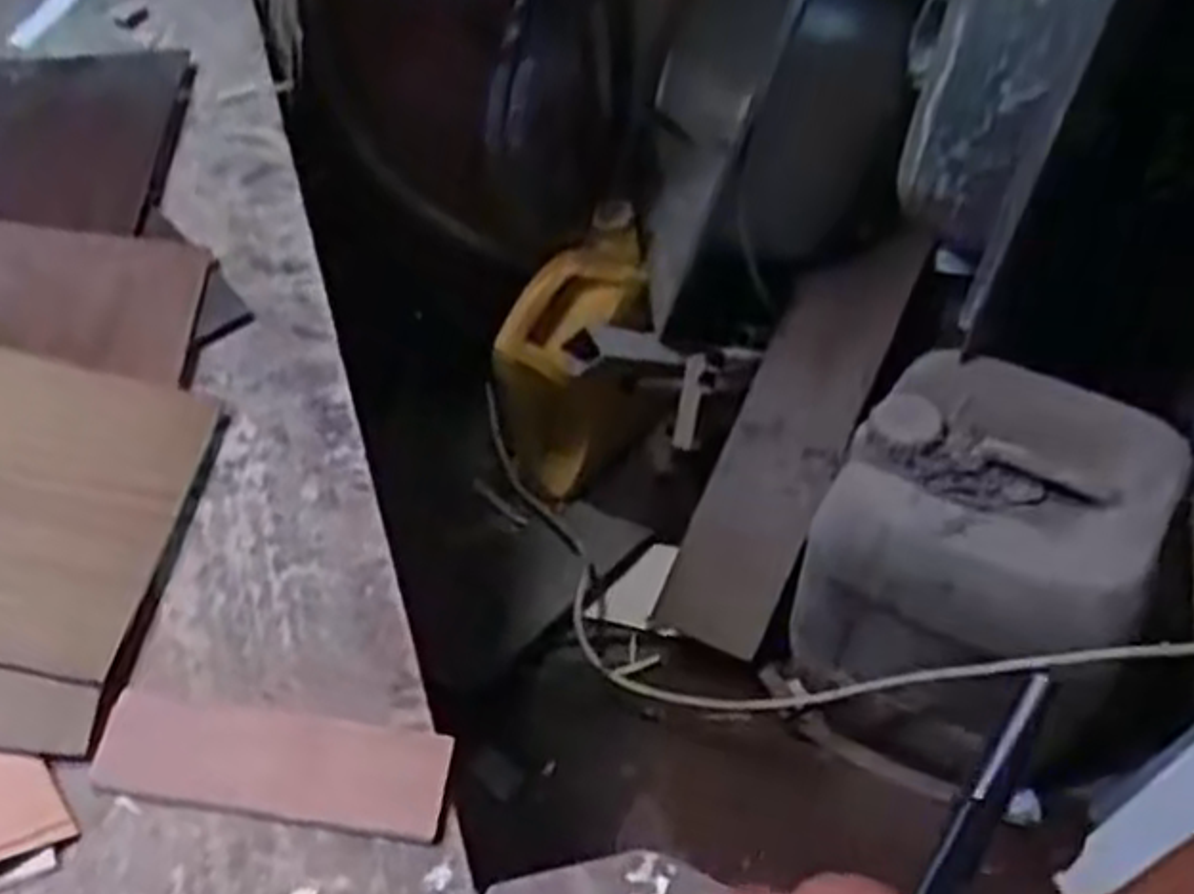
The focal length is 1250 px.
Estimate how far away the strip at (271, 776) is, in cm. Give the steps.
Edge pixels: (100, 737), (446, 792)
True size ~ 16.0 cm
Size in the image = sqrt((446 - 100)**2 + (792 - 737)**2) = 350 px
Depth = focal length * true size / size in the image = 1250 * 16.0 / 350 = 57.1 cm
